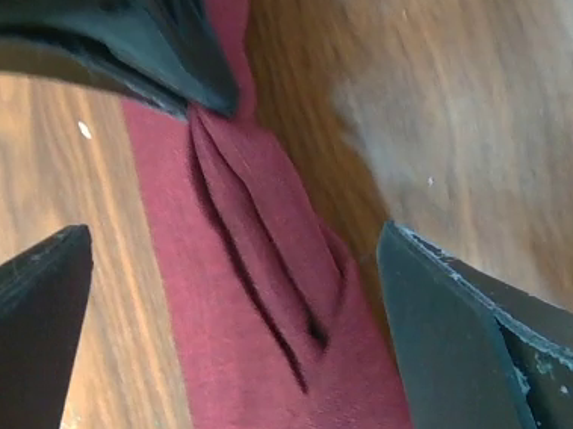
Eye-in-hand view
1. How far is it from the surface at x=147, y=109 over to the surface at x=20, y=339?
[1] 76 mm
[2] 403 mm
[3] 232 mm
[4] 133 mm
[4] 133 mm
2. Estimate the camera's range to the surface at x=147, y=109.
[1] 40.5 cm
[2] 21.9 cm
[2] 21.9 cm
